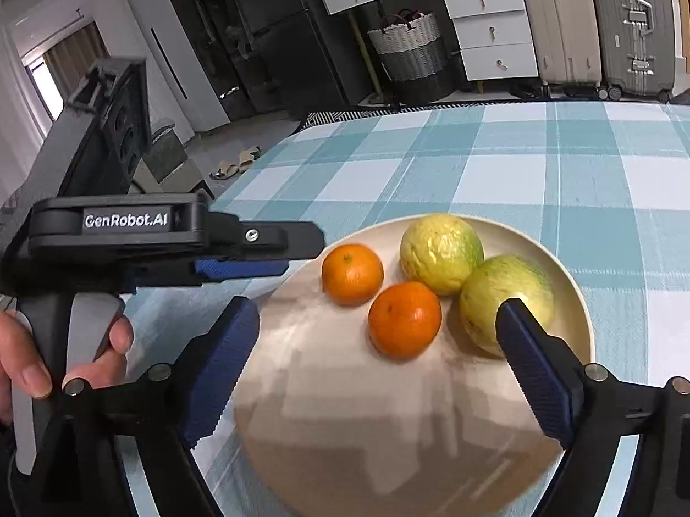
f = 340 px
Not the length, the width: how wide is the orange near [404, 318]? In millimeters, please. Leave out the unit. 41
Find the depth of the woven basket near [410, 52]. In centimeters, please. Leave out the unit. 160.8
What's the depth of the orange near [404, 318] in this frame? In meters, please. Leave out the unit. 0.176
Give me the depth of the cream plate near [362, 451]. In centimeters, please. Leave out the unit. 15.2
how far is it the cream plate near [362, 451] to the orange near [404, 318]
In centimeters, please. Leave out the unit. 8.1
